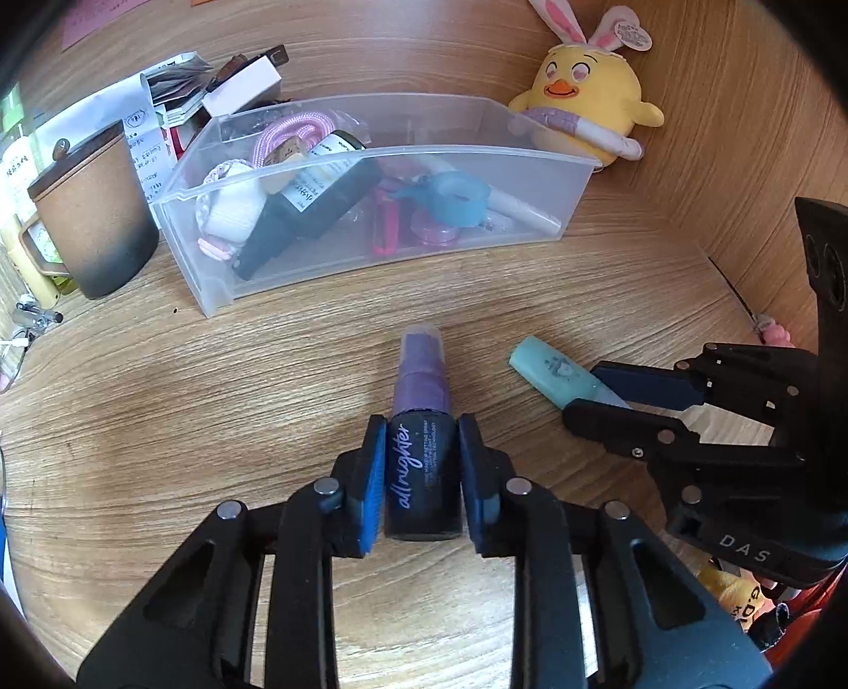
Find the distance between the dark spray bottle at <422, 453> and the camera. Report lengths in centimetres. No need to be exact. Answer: 10 cm
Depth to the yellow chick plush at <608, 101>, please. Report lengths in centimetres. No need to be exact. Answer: 24 cm
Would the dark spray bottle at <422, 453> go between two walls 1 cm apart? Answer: No
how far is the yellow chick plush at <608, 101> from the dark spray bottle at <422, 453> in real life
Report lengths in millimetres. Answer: 387 mm
